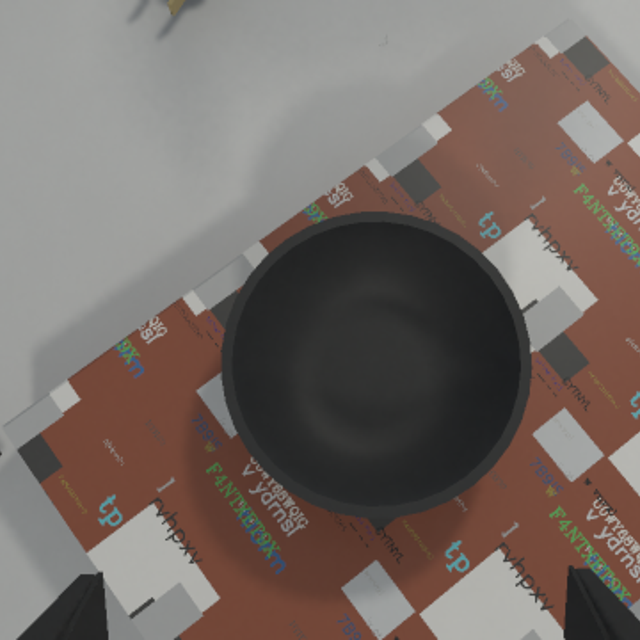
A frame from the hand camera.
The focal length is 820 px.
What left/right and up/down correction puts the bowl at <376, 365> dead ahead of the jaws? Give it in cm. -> Right 1.1 cm, up 1.6 cm.
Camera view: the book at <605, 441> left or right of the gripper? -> Right.
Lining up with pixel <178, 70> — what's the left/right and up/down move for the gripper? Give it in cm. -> Left 5.8 cm, up 10.3 cm.
